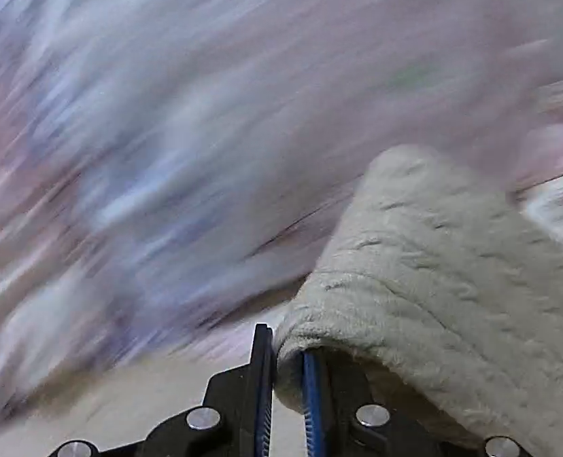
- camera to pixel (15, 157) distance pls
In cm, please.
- 32.4 centimeters
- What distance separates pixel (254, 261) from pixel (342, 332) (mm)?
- 226 millimeters
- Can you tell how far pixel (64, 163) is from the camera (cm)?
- 33.0 centimeters
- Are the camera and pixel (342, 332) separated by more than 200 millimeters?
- no
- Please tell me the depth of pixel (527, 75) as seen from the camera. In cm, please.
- 27.3 centimeters
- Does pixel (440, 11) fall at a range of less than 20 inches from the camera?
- yes
